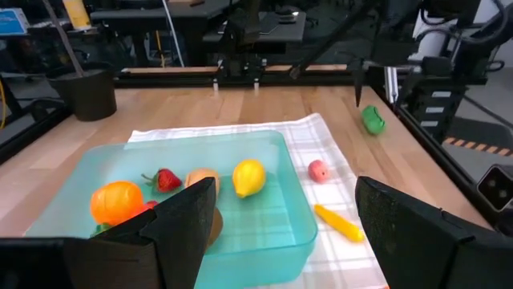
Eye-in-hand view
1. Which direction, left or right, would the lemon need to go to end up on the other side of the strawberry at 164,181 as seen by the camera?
left
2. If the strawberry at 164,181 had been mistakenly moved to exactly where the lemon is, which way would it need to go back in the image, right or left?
left
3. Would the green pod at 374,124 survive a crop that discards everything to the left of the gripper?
yes
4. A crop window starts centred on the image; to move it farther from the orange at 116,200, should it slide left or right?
right
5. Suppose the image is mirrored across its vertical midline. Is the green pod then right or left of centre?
left
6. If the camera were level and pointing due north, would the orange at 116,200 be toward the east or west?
west
